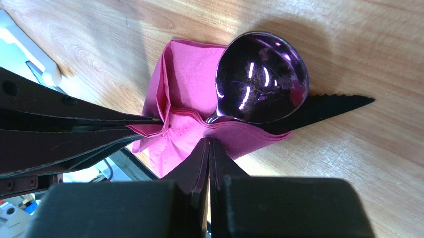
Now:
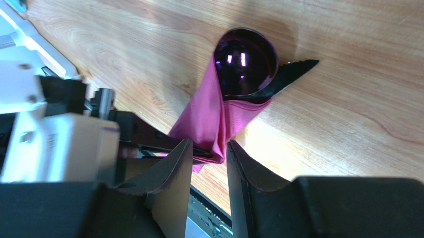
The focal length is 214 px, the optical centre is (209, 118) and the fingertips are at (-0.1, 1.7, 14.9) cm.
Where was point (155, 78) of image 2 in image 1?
[137, 84]
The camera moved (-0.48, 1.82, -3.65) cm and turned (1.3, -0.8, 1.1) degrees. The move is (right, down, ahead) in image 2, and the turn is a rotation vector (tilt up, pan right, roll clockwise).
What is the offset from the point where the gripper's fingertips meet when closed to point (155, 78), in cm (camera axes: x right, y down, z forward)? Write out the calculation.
In image 1: (137, 84)
Lens distortion: small
With the camera's turn undone = (137, 84) rotated by (-1.3, 0.8, -1.1) degrees = (140, 90)
Parallax in x = 140 - 155 = -15 px
Pixels from centre = 140 - 209 = -69 px
Depth = (focal length * move right - pixels from centre * move ahead) / parallax = (214 * (-0.48) - (-69) * (-3.65)) / (-15) = (-102.72 - 251.85) / (-15) = -354.57 / (-15) = 23.6 cm
Right of the camera = (x - centre x) * depth / focal length = (155 - 209) * 23.6 / 214 = -6.0 cm
Down from the camera = (y - centre y) * depth / focal length = (78 - 118) * 23.6 / 214 = -4.4 cm
Offset = (right, down, depth) - fingertips = (-6.0, -4.4, 23.6) - (-0.1, 1.7, 14.9) = (-5.9, -6.1, 8.7) cm
Between the fingers? no
